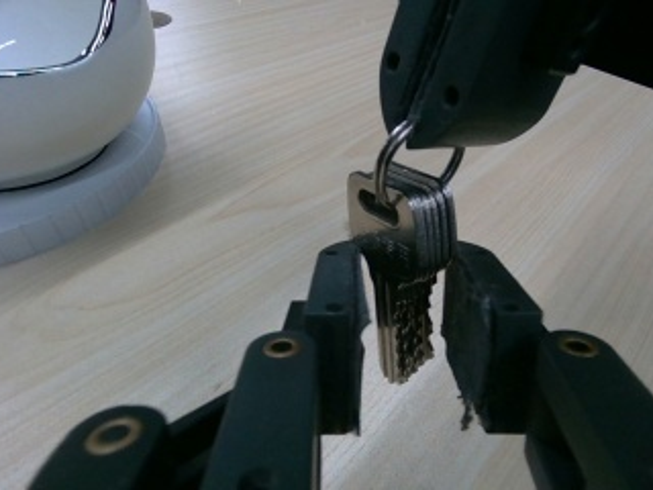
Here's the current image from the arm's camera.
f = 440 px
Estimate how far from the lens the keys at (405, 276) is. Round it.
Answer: 9 cm
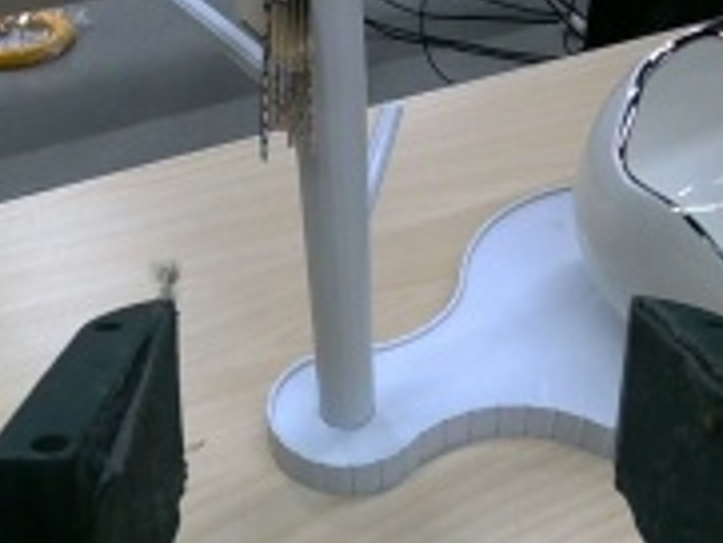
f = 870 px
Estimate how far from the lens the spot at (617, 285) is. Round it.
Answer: 30 cm
